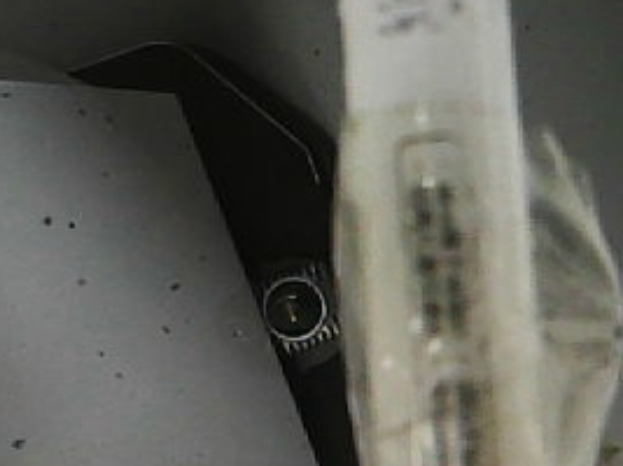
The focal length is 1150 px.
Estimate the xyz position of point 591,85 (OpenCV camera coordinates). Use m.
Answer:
(0.258, -0.138, 1.053)

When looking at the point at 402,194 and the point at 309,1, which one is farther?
the point at 309,1

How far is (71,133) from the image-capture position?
0.741 m

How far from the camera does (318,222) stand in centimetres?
96.6

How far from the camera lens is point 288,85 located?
109.7 cm

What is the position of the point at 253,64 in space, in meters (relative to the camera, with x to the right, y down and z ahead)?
(-0.052, -0.157, 1.104)

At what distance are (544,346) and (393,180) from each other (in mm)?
20

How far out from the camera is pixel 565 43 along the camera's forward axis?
3.483 ft

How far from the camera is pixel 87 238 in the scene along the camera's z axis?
2.317ft

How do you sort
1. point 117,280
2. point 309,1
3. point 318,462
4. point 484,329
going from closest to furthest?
1. point 484,329
2. point 117,280
3. point 318,462
4. point 309,1

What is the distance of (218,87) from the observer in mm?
978

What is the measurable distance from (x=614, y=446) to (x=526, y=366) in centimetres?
96.5

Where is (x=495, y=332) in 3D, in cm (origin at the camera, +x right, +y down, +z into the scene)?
(1.5, 0.8, 9.6)

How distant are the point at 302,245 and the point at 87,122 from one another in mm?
236

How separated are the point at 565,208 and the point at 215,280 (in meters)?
0.734

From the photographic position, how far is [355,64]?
3.84 inches

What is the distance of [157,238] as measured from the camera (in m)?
0.782

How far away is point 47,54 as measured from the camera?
1.129m

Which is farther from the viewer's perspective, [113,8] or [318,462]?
[113,8]

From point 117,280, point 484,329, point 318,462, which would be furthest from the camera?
point 318,462

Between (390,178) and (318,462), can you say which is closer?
(390,178)

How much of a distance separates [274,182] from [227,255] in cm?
11.0
